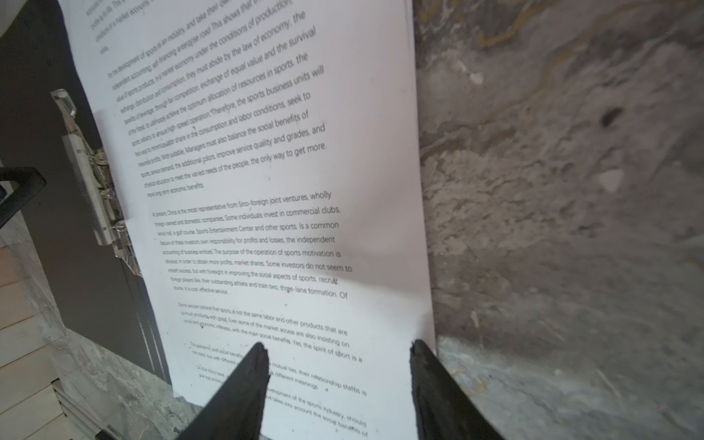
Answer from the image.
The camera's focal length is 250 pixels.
Pixel (294, 107) lies at roughly 10.3 cm from the camera.
Pixel (366, 198) and pixel (413, 150) sit about 2.5 cm from each other.
Pixel (118, 222) and pixel (366, 198) differ in depth, and the closer of them is pixel (366, 198).
Measured from the camera, pixel (481, 202) is 8.5 cm away.
The scene depth at pixel (413, 150) is 9.0 cm.
The straight-line distance between pixel (481, 202) and pixel (513, 424) is 8.6 cm.
The z-distance from the camera to pixel (513, 424) is 9.8 cm.
